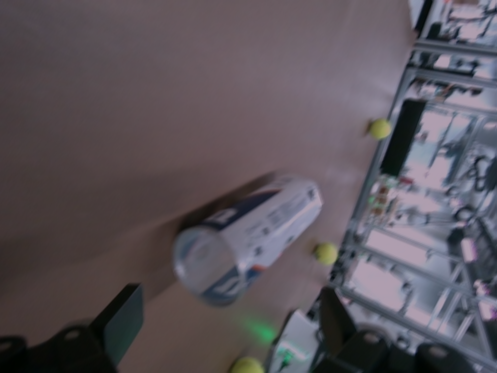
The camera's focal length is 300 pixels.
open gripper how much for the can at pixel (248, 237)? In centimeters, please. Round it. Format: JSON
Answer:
{"answer_cm": 7}
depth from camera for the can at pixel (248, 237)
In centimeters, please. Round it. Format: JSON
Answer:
{"answer_cm": 26}
